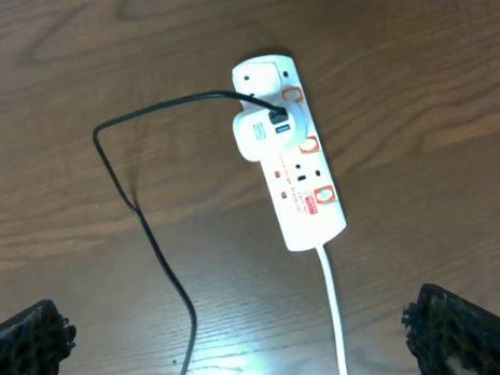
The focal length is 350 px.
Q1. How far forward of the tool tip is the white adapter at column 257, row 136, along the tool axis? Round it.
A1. ~26 centimeters.

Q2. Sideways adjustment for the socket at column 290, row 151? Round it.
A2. Right by 6 centimeters.

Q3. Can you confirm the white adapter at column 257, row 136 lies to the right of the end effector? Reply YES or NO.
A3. YES.

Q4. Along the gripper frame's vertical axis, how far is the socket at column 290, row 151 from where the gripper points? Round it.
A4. Down by 4 centimeters.

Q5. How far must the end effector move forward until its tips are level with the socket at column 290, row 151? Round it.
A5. ~28 centimeters.

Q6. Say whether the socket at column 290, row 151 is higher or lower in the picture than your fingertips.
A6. Higher.

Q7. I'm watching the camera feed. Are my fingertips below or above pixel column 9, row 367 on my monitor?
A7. Above.

